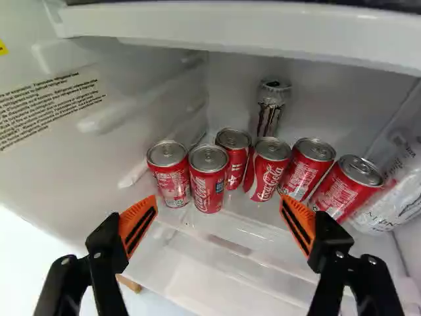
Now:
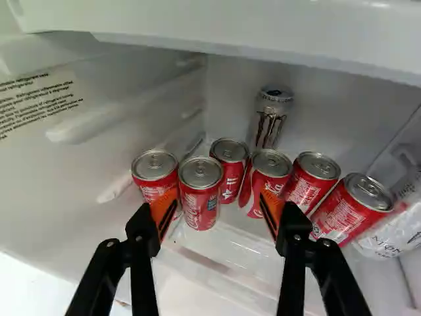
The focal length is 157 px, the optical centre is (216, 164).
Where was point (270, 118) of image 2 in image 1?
[270, 108]
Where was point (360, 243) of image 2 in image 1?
[355, 220]
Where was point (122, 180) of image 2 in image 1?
[138, 168]
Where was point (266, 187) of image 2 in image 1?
[268, 172]
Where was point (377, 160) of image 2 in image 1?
[372, 145]
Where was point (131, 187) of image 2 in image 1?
[147, 174]
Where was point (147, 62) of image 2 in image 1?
[156, 60]
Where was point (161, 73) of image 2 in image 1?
[168, 69]
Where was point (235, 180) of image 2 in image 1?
[240, 166]
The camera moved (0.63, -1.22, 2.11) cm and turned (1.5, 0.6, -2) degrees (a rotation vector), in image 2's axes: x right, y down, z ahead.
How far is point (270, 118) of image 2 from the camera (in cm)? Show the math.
Same point in image 1: (270, 108)
Lens distortion: small
With the camera's turn undone = (270, 108) rotated by (-1.5, -0.6, 2) degrees = (270, 115)
Shift in y = 115 - 118 = -3 px, too small to triangulate
Depth by eye: about 25.8 cm
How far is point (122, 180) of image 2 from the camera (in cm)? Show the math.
Same point in image 1: (138, 168)
Lens distortion: small
With the camera's turn undone = (138, 168) rotated by (-1.5, -0.6, 2) degrees = (136, 169)
Shift in x = 136 - 122 = 14 px
Pixels from centre = 136 - 216 = -80 px
Depth = (focal length * move right - pixels from centre * move ahead) / shift = (157 * 0.63 - (-80) * 2.11) / 14 = (98.91 - (-168.8)) / 14 = 267.71 / 14 = 19.1 cm
